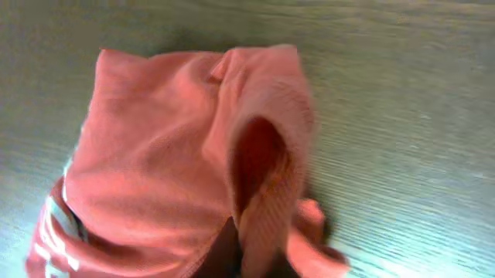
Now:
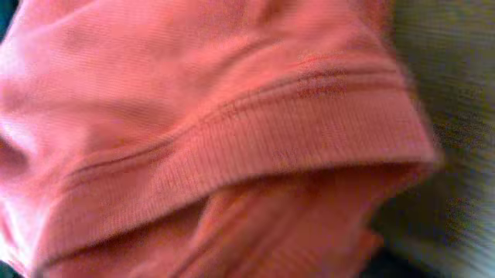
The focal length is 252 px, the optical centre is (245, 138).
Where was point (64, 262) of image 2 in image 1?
out of view
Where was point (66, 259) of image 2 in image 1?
out of view
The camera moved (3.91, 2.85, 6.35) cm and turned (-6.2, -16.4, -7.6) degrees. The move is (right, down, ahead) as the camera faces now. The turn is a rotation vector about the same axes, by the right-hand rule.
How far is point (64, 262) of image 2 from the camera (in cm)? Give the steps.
Same point in image 1: out of view, so can't triangulate
Depth by eye ≈ 7.8 cm
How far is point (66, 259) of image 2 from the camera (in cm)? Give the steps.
Same point in image 1: out of view, so can't triangulate
Depth by eye ≈ 7.8 cm
